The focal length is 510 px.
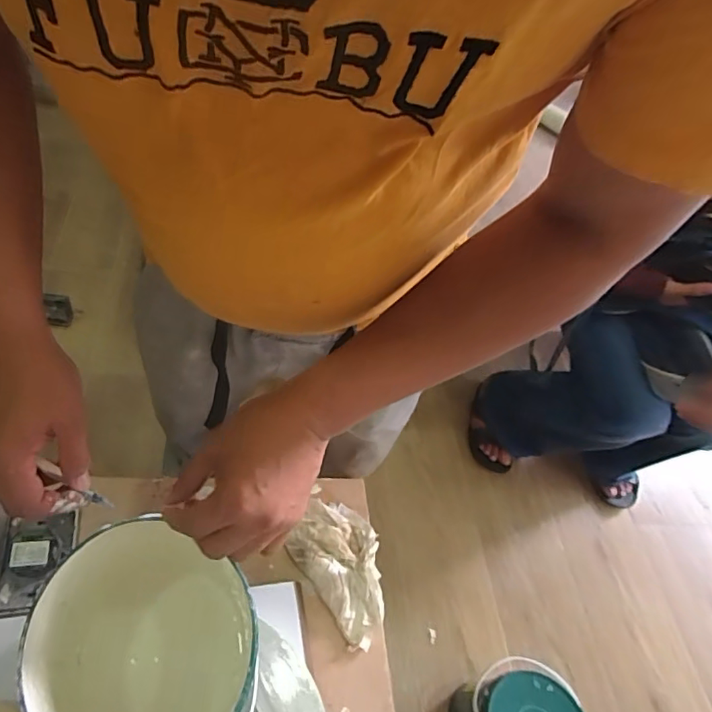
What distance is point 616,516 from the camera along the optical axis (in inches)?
56.55

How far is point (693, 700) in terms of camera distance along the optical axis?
4.018 feet

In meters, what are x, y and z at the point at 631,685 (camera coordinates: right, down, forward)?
(0.558, 0.691, 1.211)

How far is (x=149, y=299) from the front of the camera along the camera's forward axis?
541mm

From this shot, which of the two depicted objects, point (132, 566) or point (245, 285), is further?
point (132, 566)

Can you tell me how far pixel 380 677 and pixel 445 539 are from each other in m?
0.71

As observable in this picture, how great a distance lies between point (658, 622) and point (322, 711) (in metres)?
1.06

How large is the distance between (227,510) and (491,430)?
1.20 meters

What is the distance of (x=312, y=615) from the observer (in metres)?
0.63

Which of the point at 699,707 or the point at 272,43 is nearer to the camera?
the point at 272,43

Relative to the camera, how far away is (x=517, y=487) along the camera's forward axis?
55.88 inches

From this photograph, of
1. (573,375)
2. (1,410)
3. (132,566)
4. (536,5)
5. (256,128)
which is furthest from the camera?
(573,375)

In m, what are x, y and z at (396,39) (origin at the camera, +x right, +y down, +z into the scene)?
(0.014, -0.128, 0.206)

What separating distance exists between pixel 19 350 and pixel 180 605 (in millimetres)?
336

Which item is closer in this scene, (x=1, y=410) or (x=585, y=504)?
(x=1, y=410)

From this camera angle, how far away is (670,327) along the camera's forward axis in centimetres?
101.8

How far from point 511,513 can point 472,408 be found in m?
0.28

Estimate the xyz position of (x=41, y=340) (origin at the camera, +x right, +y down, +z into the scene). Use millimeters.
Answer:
(-241, -11, 350)

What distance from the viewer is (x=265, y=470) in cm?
34.8

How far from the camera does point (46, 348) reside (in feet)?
1.15

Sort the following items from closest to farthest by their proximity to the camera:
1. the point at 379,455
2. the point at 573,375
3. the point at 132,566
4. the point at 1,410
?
the point at 1,410
the point at 132,566
the point at 379,455
the point at 573,375

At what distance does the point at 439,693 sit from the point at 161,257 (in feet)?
3.59

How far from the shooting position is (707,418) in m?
0.95
